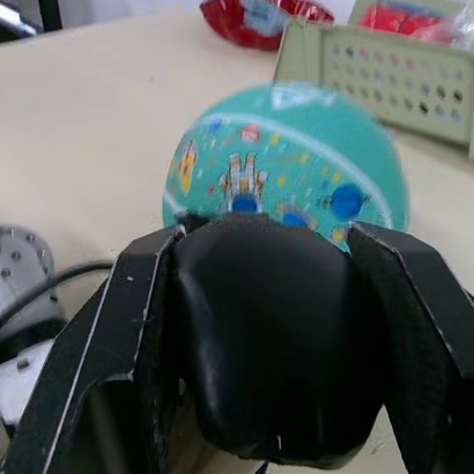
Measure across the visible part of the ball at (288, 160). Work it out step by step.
Actual span ~ 14.9 cm
Edge pixels: (178, 145), (403, 177)
Span in pixels = sqrt((403 - 178)**2 + (177 - 145)**2) = 227 px
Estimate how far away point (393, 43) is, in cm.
51.7
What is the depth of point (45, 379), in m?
0.059
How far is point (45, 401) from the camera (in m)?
0.056
